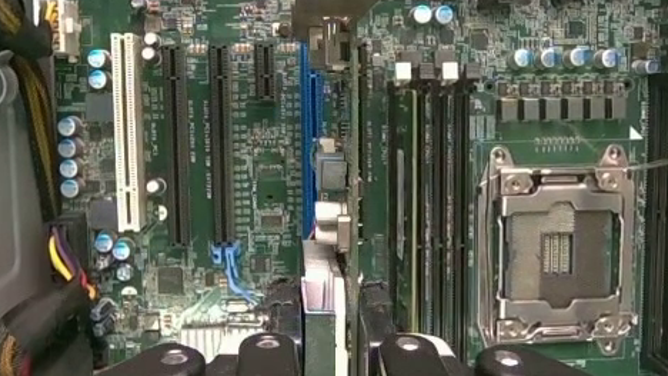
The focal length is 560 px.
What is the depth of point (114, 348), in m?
0.259
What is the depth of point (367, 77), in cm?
25.5
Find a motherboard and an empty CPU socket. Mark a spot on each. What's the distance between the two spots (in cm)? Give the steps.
Motherboard: pixel (209, 29), depth ≈ 25.3 cm
Empty CPU socket: pixel (555, 260), depth ≈ 26.5 cm
Difference in the image plane ≈ 19.4 cm
Depth difference = 26.5 - 25.3 = 1.2 cm
Straight-line distance = √(difference in the image plane² + depth difference²) = √(19.4² + 1.2²) = 19.4 cm
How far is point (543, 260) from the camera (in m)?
0.264
